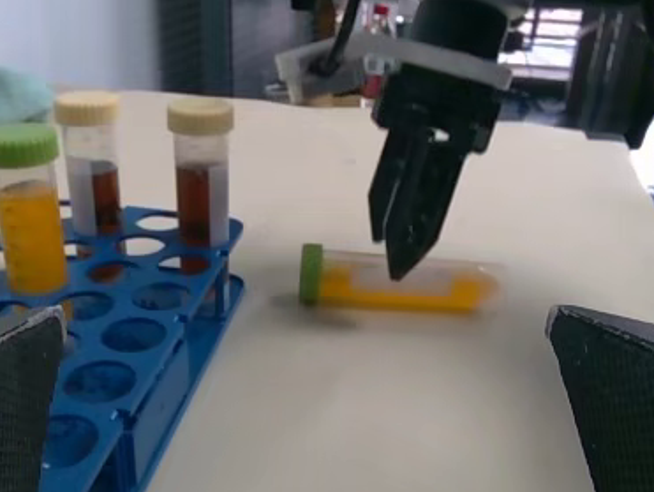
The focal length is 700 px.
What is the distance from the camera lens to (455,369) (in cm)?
34.9

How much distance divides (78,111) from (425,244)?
0.190m

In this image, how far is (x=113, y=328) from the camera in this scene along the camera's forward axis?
28.8 cm

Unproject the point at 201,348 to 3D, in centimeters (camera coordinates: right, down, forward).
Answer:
(-6.3, 5.2, 34.6)

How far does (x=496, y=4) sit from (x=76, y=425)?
0.887ft

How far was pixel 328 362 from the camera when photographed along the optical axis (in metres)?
0.349

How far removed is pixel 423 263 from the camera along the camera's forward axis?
0.405 m

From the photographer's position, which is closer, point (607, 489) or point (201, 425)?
point (607, 489)

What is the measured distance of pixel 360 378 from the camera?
338 mm

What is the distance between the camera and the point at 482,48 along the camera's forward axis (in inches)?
13.77

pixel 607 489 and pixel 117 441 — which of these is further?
pixel 117 441

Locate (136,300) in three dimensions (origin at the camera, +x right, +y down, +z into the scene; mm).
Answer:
(-88, 26, 315)

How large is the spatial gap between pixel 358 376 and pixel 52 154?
176 millimetres

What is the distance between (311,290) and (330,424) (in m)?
0.104

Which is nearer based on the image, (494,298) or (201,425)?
(201,425)

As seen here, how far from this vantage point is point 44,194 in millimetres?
296

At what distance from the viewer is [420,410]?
31.8cm

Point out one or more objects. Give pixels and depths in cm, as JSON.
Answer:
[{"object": "rack", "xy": [104, 425], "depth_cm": 22.6}]
